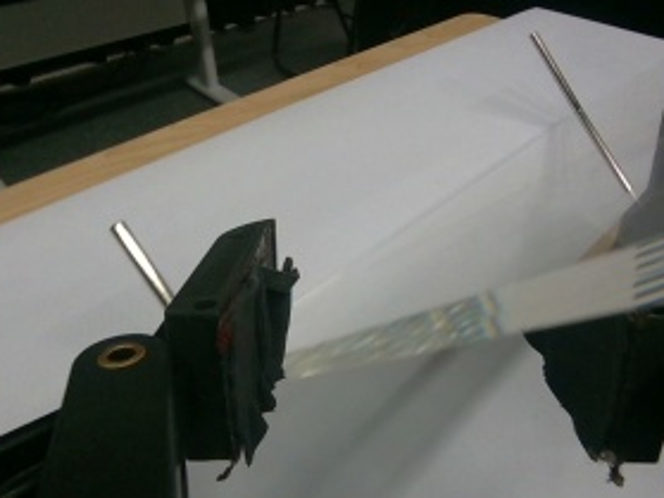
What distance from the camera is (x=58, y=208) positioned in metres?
0.30

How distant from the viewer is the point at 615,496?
169 millimetres

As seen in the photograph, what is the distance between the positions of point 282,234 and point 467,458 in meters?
0.15

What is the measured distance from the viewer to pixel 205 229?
0.28m

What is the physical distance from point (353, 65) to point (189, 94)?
152.8cm

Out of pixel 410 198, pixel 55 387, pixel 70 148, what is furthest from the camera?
pixel 70 148

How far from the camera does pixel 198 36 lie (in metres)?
1.73

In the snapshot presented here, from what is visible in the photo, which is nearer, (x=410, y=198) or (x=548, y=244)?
(x=548, y=244)

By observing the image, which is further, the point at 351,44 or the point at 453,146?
the point at 351,44

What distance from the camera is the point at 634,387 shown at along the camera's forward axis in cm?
6.6

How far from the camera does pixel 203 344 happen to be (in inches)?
2.71

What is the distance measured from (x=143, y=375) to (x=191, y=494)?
0.13m

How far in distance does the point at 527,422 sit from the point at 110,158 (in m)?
0.33

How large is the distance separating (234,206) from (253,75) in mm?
1809

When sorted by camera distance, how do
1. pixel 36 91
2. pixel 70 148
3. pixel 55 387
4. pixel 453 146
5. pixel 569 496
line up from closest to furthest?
pixel 569 496 < pixel 55 387 < pixel 453 146 < pixel 70 148 < pixel 36 91

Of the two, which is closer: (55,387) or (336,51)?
(55,387)

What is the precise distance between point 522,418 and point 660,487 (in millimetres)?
49

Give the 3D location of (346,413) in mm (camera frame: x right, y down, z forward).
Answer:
(6, 62, 196)

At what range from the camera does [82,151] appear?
1.59m

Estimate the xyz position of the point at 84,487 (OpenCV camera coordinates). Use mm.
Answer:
(-22, 21, 47)

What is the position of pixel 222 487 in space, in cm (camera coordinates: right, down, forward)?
(-3.7, 8.1, 17.7)

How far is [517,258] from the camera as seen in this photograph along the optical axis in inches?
10.28

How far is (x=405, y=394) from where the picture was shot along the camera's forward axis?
0.663 feet
